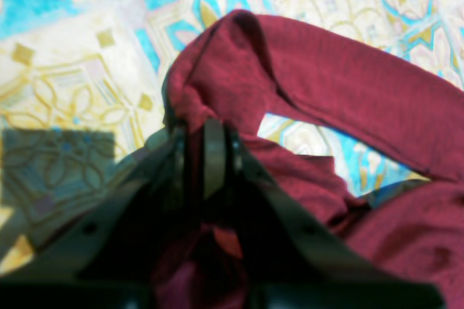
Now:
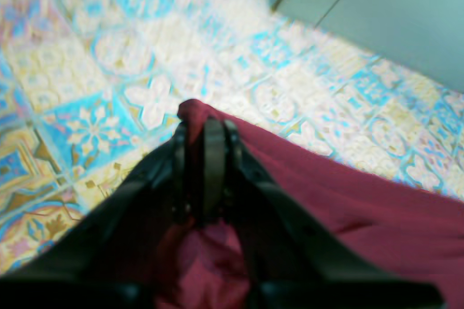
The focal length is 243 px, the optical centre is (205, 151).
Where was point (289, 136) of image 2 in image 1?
[413, 53]
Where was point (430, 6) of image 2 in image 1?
out of view
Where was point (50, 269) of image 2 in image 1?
on the gripper
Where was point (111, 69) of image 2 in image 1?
out of view
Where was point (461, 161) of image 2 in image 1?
out of view
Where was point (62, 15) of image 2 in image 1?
out of view
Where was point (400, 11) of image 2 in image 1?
out of view
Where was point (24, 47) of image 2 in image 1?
out of view
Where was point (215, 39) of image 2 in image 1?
out of view
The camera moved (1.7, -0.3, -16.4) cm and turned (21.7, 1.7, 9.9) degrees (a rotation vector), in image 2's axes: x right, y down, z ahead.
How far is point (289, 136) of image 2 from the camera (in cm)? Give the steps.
Match in image 1: (413, 53)
Lens distortion: small
With the camera's turn undone = (413, 53) rotated by (-21.7, -1.7, -9.9) degrees = (372, 121)
Shift in x = 372 - 289 = 83 px
Pixels from centre = 372 - 205 = 167 px
Depth = (focal length * move right - pixels from centre * move ahead) / shift = (243 * 1.7 - 167 * (-16.4)) / 83 = (413.1 - (-2738.8)) / 83 = 3151.9 / 83 = 38.0 cm
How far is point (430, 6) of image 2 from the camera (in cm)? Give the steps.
Match in image 1: out of view, so can't triangulate
Depth: about 47.7 cm
